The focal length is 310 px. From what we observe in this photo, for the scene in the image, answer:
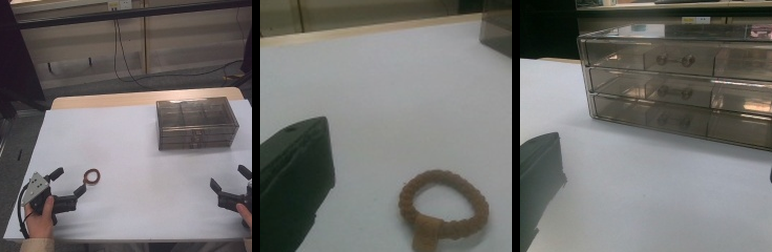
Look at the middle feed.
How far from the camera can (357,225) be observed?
0.183m

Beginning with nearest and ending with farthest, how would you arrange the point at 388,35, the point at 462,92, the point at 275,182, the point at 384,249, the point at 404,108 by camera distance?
the point at 275,182
the point at 384,249
the point at 404,108
the point at 462,92
the point at 388,35

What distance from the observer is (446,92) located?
305 millimetres

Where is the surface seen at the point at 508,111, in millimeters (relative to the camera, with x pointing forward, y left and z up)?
(274, -113, 13)

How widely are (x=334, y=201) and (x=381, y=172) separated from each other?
0.036 m

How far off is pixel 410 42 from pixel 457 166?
0.810 ft

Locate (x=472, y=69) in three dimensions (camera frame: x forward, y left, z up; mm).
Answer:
(349, -100, 65)

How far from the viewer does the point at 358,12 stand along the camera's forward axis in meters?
1.535

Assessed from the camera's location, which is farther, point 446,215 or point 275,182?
point 446,215

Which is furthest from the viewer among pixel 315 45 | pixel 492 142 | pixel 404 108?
pixel 315 45

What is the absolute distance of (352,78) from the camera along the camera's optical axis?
33.2 centimetres

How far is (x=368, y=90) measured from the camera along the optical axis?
310 millimetres

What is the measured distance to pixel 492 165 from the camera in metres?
0.216

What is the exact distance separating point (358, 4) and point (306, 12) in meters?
0.240

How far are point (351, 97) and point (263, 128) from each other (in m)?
0.078

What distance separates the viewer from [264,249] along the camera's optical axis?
0.068 meters

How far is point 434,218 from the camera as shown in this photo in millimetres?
170

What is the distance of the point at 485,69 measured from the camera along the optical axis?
13.77 inches

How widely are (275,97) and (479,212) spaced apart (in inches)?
8.28

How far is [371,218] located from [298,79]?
19.1 centimetres

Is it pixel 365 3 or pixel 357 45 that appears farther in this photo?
pixel 365 3

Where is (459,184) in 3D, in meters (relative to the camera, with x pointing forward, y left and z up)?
(0.199, -0.048, -0.038)

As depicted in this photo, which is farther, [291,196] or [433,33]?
[433,33]
